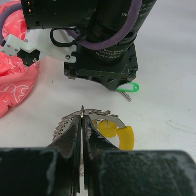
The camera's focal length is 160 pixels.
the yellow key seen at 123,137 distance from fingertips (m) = 0.057
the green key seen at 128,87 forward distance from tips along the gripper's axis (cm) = 13.1
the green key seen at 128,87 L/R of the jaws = right
